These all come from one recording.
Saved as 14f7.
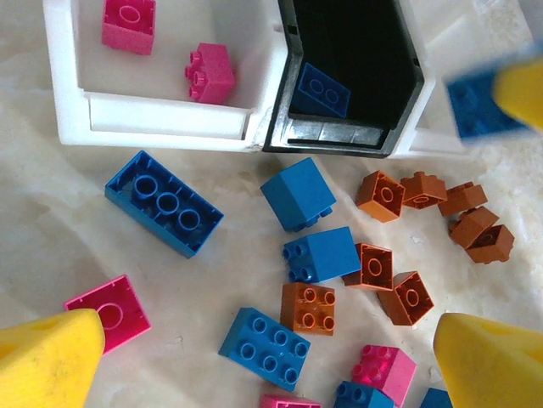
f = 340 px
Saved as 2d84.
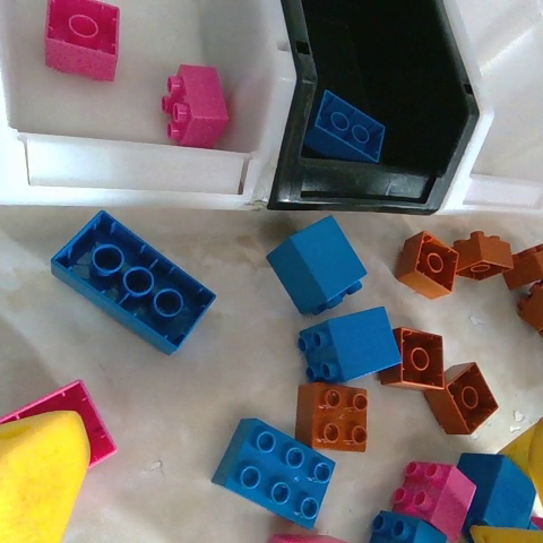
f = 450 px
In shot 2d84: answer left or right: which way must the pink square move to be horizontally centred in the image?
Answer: Right
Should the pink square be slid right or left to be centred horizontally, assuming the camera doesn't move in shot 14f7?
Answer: Left
